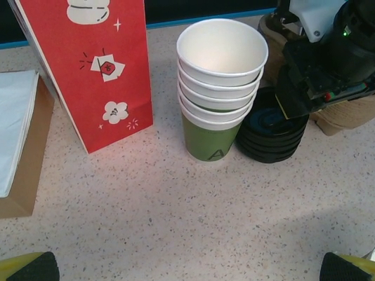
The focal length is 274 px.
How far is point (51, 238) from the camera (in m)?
0.333
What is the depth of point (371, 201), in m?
0.368
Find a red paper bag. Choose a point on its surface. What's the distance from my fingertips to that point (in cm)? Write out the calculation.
Where the fingertips would meet: pixel (189, 267), depth ≈ 9.3 cm
Red paper bag: pixel (87, 63), depth ≈ 28.9 cm
Ahead = object depth - fingertip depth = 28.9 - 9.3 = 19.6 cm
Right of the fingertips ≈ -10.5 cm
Down from the fingertips ≈ -14.5 cm
Distance = √(ahead² + right² + down²) = √(19.6² + (-10.5)² + (-14.5)²) = 26.5 cm
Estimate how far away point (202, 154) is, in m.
0.365
